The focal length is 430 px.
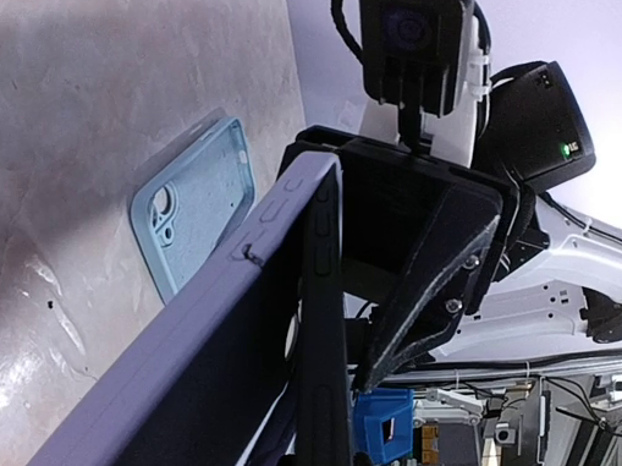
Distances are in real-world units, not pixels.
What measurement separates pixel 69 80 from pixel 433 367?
2.636 feet

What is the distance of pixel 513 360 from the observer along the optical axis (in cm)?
76.6

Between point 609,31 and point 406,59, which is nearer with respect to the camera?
point 406,59

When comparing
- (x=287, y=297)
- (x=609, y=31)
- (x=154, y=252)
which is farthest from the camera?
(x=609, y=31)

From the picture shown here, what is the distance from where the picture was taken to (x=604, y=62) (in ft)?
1.70

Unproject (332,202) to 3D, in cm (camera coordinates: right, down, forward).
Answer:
(0.6, -0.8, 11.3)

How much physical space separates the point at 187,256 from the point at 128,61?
11.7cm

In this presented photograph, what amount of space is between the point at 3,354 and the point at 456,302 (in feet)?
0.57

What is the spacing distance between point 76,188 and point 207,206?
12.0 cm

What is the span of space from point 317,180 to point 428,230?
0.154 feet

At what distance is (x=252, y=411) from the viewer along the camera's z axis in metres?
0.10

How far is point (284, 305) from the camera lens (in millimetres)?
102

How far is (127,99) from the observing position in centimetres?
20.4

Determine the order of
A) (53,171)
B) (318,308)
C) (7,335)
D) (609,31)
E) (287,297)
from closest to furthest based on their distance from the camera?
(318,308), (287,297), (7,335), (53,171), (609,31)

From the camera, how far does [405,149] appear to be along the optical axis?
0.586ft

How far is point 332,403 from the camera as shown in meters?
0.06

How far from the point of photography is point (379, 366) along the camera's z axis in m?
0.13

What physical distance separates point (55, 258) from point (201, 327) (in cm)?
11.7

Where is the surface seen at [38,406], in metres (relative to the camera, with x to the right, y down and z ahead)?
(-0.103, 0.064, 0.131)

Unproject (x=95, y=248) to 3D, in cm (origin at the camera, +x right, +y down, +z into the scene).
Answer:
(-9.6, 0.6, 17.7)

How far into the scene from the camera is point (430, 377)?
798 millimetres

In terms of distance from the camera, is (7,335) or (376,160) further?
(376,160)

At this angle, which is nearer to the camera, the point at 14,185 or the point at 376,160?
the point at 14,185
